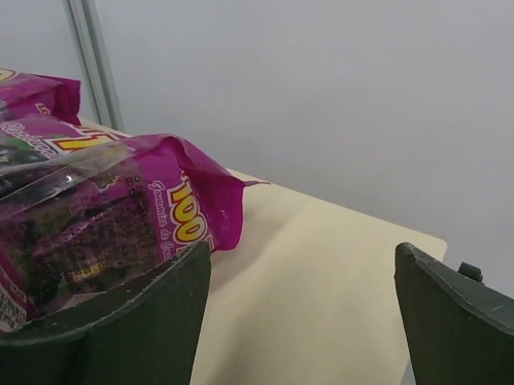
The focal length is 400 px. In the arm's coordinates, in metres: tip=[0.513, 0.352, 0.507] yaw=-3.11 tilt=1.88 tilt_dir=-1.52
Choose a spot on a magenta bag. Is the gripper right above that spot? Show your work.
Magenta bag: pixel (80, 208)
Where the gripper would land: (295, 343)
Offset right in the picture ≈ -0.075 m
Offset up in the picture ≈ -0.006 m (measured in the arm's xy plane; from this camera angle, the point appears above the landing spot)
Picture right, in the arm's axes = (cos(yaw), sin(yaw)) = (cos(-3.11), sin(-3.11)) = (-1.000, -0.032)
Picture up, in the arm's axes = (-sin(yaw), cos(yaw)) = (0.032, -1.000)
Move = offset right × picture right + offset up × picture up = -0.075 × (-1.000, -0.032) + (-0.006) × (0.032, -1.000) = (0.075, 0.008) m
Target = tip + move = (0.513, 0.352) + (0.075, 0.008) = (0.588, 0.360) m
Distance to move = √(0.075² + 0.008²) = 0.075 m
Lined up (within 0.02 m)? 0.075 ≥ 0.02, so no
